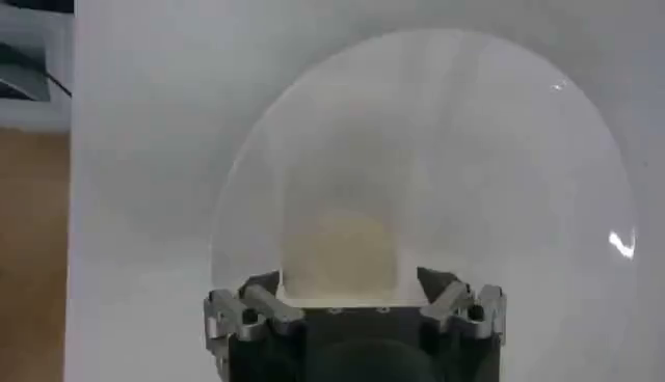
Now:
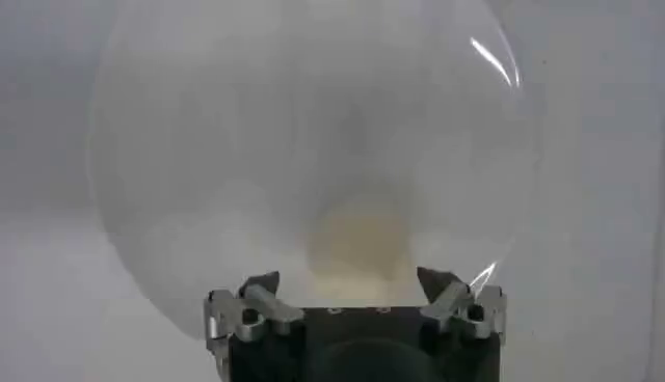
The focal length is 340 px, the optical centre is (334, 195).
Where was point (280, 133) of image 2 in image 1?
[382, 235]
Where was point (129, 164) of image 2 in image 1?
[242, 263]
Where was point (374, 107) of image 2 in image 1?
[476, 212]
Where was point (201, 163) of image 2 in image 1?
[305, 261]
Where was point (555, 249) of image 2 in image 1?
[646, 363]
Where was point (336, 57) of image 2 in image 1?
[444, 163]
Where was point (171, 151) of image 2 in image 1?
[280, 249]
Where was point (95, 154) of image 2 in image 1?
[215, 255]
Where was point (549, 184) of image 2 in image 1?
[644, 294]
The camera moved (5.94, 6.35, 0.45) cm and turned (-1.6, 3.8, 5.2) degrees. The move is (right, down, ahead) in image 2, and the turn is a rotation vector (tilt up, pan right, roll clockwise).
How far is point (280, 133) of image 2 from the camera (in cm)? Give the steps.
Same point in image 1: (382, 235)
Lens distortion: small
Corrected for the turn = (382, 235) rotated by (1.6, -3.8, -5.2) degrees = (362, 222)
Disparity in y = 222 − 133 = 89 px
Pixels from centre = 222 − 195 = 27 px
Depth = (focal length × move down − pixels from centre × move ahead) ÷ disparity = (340 × 6.35 − 27 × 0.45) ÷ 89 = (2159 − 12.15) ÷ 89 = 2146.85 ÷ 89 = 24.1 cm
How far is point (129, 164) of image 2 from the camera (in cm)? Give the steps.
Same point in image 1: (242, 263)
Lens distortion: small
Corrected for the turn = (242, 263) rotated by (1.6, -3.8, -5.2) degrees = (224, 264)
Disparity in y = 264 − 164 = 100 px
Pixels from centre = 264 − 195 = 69 px
Depth = (focal length × move down − pixels from centre × move ahead) ÷ disparity = (340 × 6.35 − 69 × 0.45) ÷ 100 = (2159 − 31.05) ÷ 100 = 2127.95 ÷ 100 = 21.3 cm
